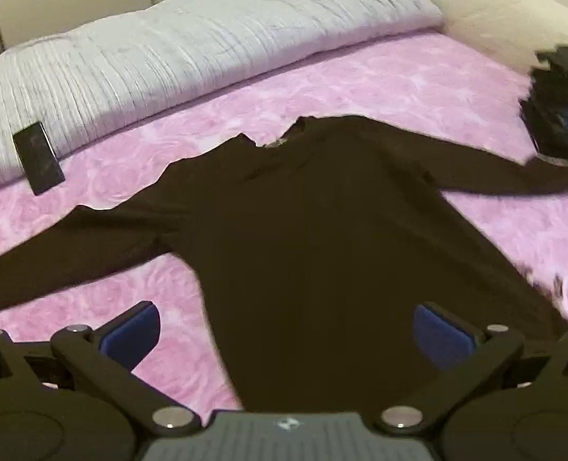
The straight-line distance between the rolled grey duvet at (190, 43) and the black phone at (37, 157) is 42.9 cm.
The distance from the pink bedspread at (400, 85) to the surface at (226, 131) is 42.7 cm.
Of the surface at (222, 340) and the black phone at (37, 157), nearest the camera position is the surface at (222, 340).
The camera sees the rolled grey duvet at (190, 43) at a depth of 82.0 cm.
